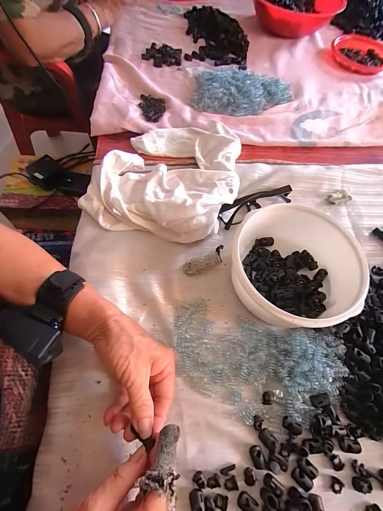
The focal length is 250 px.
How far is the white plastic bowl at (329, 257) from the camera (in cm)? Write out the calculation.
Endpoints: (231, 265), (368, 265)
True size ≈ 18.1 cm
Apparent size = 368 − 231 = 137 px
Distance = focal length × true size ÷ apparent size = 250 × 18.1 ÷ 137 = 33.0 cm
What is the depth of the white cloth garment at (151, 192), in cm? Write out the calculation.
Endpoints: (82, 196), (237, 196)
True size ≈ 25.9 cm
Apparent size = 237 − 82 = 155 px
Distance = focal length × true size ÷ apparent size = 250 × 25.9 ÷ 155 = 41.8 cm
